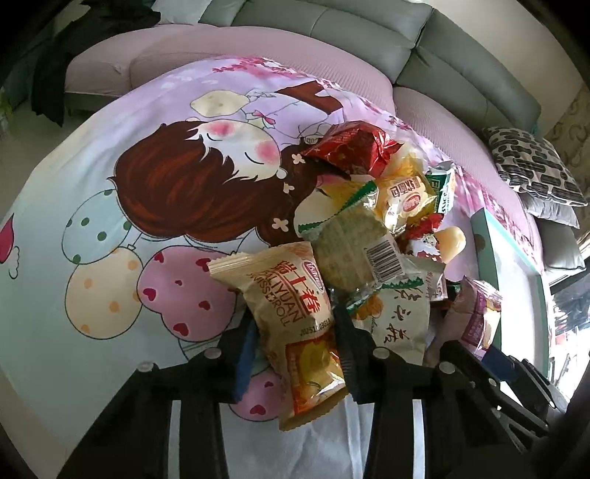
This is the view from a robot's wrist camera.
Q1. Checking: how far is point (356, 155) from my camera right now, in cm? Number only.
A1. 18.7

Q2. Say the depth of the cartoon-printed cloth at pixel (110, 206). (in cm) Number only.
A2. 11.9

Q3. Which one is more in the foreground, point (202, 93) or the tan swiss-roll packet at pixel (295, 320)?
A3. tan swiss-roll packet at pixel (295, 320)

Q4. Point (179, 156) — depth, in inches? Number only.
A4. 6.2

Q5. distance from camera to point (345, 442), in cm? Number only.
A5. 10.6

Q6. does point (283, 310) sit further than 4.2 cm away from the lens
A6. Yep.

